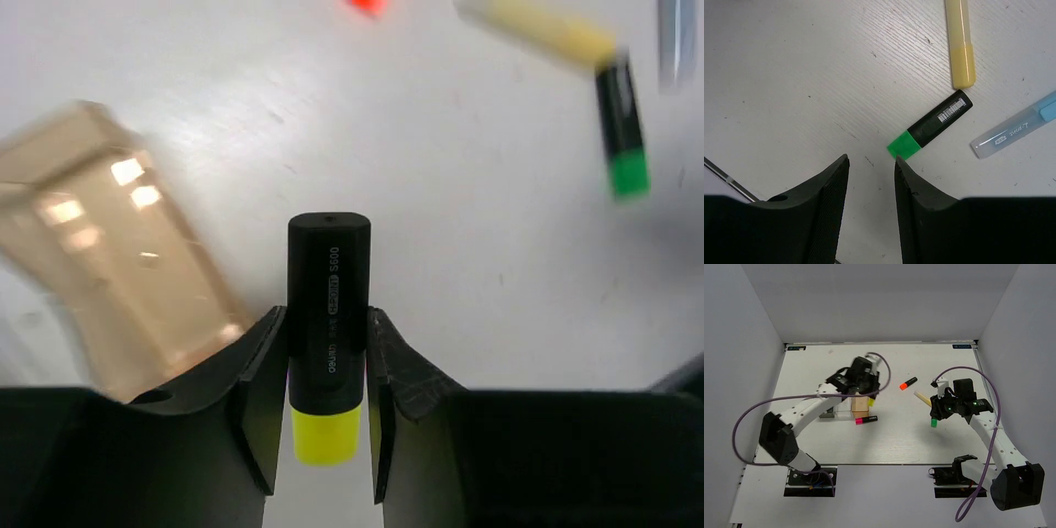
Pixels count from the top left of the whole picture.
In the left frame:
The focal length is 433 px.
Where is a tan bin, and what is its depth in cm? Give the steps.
Pixel: (116, 258)
Opposite edges: (43, 287), (175, 205)
Apparent size = sqrt((175 - 43)^2 + (287 - 205)^2) = 155 px
Real size ≈ 9.8 cm
Distance from the camera = focal length * real size / apparent size = 433 * 9.8 / 155 = 27.4 cm
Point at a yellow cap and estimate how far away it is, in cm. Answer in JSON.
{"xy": [327, 438], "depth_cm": 15.6}
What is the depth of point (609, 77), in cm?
31.6
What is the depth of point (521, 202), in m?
0.329
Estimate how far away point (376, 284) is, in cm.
31.6
